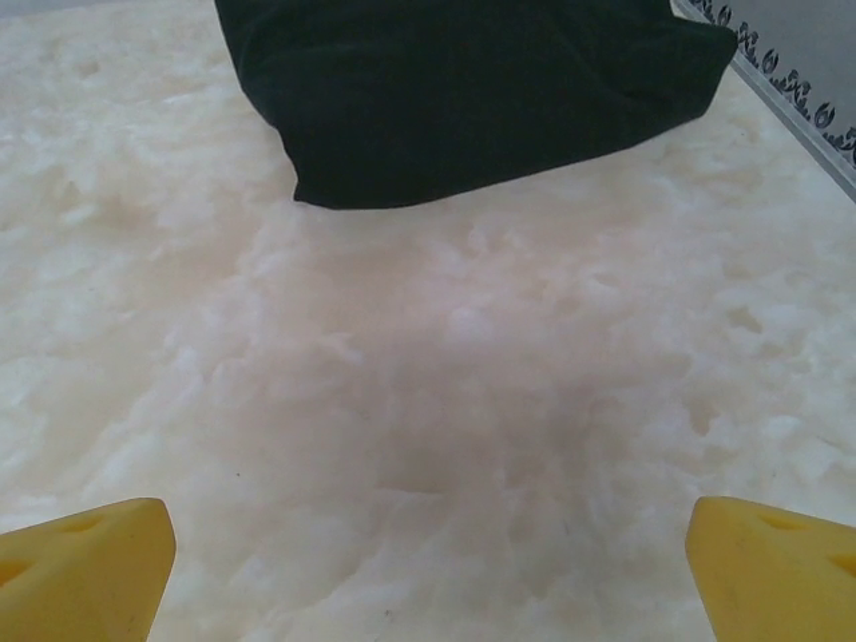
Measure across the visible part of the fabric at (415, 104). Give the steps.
Actual size ≈ 21.0 cm
Endpoints: (254, 104), (708, 104)
Apparent size = 708 - 254 = 454 px
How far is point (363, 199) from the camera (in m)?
0.236
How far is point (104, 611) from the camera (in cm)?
7.5
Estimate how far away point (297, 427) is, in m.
0.193
